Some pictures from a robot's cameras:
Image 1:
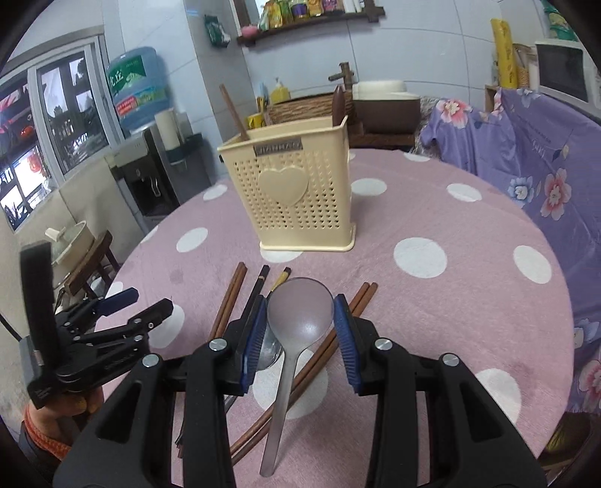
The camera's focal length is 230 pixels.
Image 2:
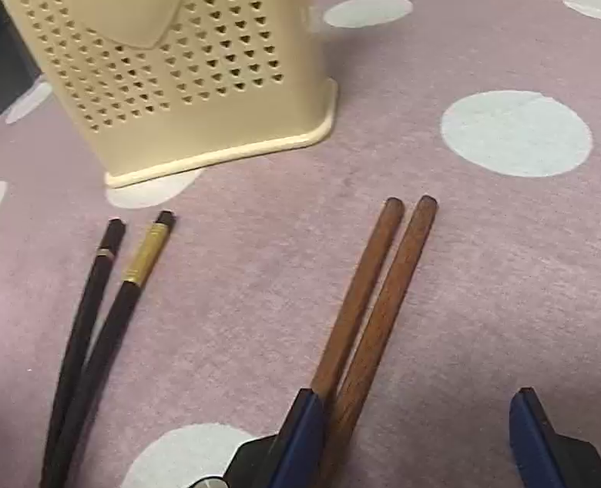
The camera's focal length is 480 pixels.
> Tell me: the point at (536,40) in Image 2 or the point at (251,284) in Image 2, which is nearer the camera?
the point at (251,284) in Image 2
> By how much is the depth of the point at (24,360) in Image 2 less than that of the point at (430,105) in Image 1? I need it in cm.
47.4 centimetres
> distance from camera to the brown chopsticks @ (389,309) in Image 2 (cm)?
14.8 centimetres
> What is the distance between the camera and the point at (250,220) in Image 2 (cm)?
19.7 centimetres
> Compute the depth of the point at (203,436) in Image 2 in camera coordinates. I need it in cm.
13.8 centimetres
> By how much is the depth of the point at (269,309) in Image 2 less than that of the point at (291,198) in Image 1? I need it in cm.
9.4 centimetres
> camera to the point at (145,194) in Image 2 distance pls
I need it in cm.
23.8 centimetres
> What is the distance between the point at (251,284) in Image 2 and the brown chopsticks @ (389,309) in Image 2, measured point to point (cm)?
5.3 centimetres
